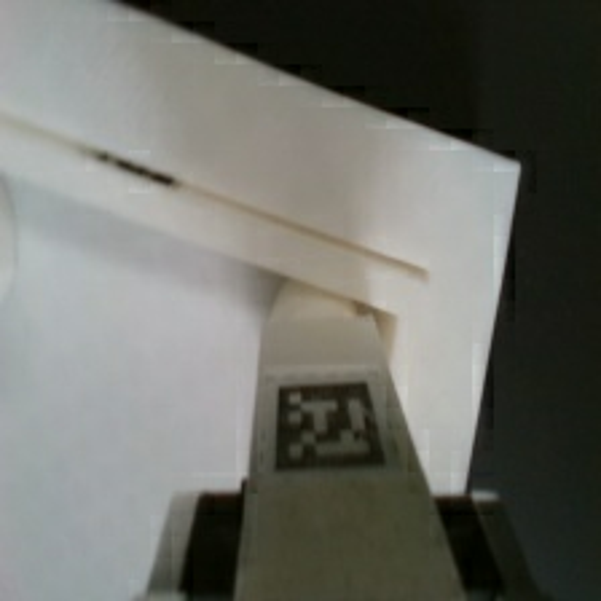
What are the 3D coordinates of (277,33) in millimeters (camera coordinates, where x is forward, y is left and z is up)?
(129, 8, 45)

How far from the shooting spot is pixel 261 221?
109 mm

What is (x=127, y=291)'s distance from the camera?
0.137 metres

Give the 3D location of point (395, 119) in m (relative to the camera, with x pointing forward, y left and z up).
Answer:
(0.107, -0.023, 0.025)

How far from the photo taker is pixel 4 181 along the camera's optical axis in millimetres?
129

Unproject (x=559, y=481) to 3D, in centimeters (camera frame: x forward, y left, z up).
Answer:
(15.5, -9.3, -3.8)

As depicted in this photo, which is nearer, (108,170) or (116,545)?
(108,170)

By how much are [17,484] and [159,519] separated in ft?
0.160

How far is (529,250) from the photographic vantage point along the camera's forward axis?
142 mm

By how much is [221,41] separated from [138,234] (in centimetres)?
4.3

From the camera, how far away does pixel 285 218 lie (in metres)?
0.110

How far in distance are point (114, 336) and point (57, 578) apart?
0.057 m

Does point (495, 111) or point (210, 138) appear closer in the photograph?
point (210, 138)

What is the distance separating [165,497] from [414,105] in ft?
0.367

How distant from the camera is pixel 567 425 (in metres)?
0.152

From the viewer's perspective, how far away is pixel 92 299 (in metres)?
0.137

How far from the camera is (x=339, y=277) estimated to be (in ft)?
0.368

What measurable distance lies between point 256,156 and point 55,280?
0.247ft

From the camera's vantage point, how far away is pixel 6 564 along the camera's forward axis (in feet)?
0.496

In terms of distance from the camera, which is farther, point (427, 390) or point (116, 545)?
point (116, 545)

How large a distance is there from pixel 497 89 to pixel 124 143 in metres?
0.110
